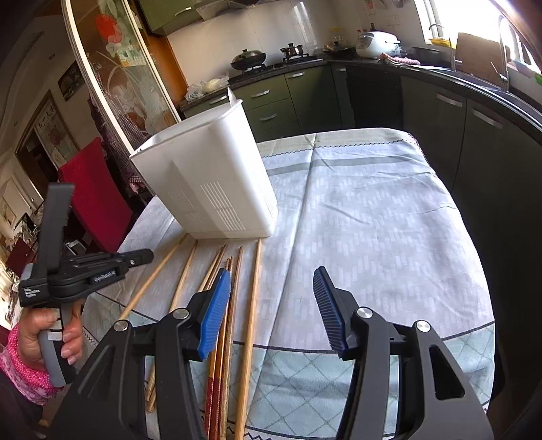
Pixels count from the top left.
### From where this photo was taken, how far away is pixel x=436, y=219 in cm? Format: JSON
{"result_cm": 19.2}

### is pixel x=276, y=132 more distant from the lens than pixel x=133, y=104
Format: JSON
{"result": true}

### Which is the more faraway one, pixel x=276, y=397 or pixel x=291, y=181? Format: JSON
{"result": "pixel x=291, y=181"}

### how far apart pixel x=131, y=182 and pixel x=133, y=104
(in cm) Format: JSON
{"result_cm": 52.6}

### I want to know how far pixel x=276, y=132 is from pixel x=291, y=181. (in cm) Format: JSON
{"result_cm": 153.2}

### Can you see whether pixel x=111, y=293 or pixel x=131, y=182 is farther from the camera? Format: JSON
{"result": "pixel x=131, y=182"}

